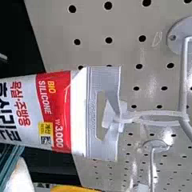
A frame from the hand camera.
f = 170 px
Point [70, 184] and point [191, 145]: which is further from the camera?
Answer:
point [70, 184]
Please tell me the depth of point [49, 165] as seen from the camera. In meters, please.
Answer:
0.418 metres
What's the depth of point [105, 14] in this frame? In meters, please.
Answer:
0.142 metres
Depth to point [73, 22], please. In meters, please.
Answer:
0.148 metres
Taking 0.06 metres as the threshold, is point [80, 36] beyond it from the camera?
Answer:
yes
